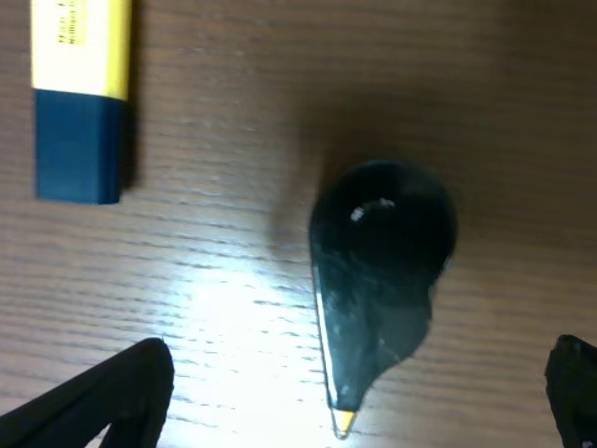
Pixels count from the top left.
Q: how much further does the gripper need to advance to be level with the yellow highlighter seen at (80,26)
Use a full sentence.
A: The approach depth from the fingertips to the yellow highlighter seen at (80,26) is about 54 mm.
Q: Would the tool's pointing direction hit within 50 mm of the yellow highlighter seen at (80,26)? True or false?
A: false
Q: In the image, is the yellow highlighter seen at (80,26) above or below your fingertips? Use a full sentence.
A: In the image, the yellow highlighter seen at (80,26) is above the fingertips.
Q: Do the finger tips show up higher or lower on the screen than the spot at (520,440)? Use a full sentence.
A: The finger tips are higher in the camera image.
